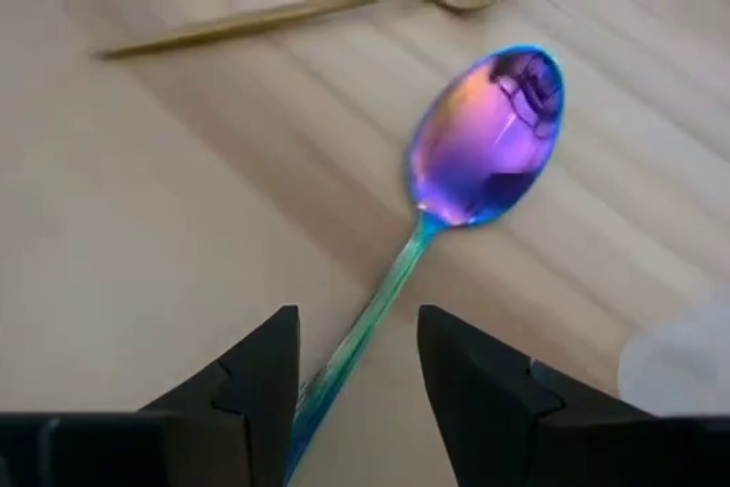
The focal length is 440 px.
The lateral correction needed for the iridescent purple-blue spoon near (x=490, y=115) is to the right.
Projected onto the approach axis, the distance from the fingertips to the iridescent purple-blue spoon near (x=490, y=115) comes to 5.7 centimeters.
